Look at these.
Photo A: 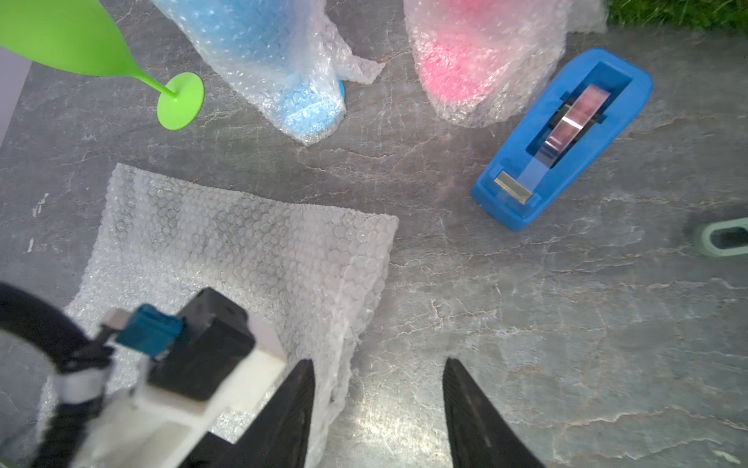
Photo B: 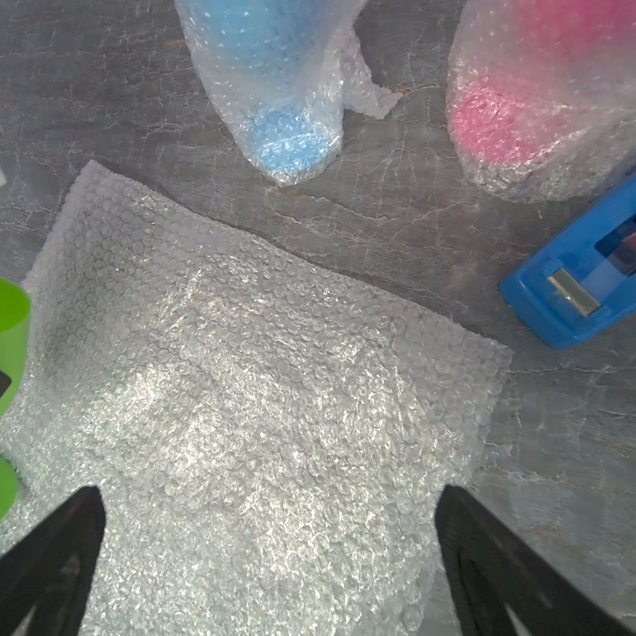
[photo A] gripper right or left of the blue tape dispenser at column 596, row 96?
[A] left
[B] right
[A]
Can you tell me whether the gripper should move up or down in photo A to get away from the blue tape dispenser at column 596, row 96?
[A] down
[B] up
[A]
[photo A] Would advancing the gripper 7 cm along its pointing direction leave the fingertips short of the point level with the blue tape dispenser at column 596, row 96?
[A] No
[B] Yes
[B]
